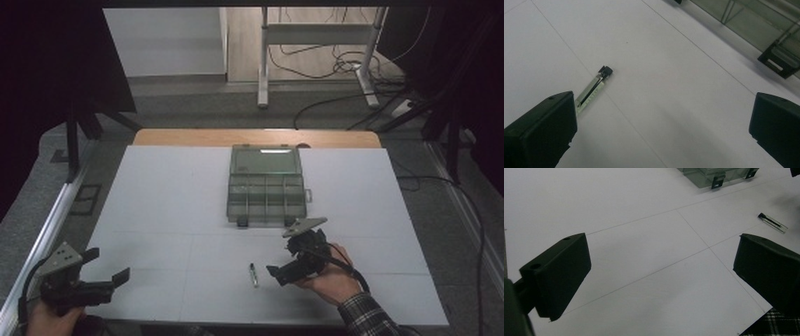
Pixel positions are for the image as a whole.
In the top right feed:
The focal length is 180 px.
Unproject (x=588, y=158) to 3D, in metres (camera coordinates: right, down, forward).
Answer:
(-0.050, 0.059, 0.137)

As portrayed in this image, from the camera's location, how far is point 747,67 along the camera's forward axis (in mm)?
158

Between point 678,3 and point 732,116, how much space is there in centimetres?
12.2

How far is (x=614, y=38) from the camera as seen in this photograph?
0.178 meters

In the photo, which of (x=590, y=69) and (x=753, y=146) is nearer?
(x=753, y=146)

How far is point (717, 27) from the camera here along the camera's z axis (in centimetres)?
17.5

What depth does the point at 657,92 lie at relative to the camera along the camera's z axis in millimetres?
154

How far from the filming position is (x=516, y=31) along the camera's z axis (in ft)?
0.617

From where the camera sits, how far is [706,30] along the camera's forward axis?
0.175 m

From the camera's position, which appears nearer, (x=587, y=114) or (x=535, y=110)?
(x=535, y=110)

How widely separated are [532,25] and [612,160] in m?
0.169

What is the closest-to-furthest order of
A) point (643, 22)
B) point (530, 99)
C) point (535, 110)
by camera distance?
1. point (535, 110)
2. point (530, 99)
3. point (643, 22)

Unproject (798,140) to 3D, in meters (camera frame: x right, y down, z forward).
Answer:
(0.056, 0.022, 0.069)

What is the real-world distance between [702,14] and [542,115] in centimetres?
17.0

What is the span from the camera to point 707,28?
0.175 m

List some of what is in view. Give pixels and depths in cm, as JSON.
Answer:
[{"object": "small tube", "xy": [590, 89], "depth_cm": 15.2}]

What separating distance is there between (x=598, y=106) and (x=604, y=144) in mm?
33

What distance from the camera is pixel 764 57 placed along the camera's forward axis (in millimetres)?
148
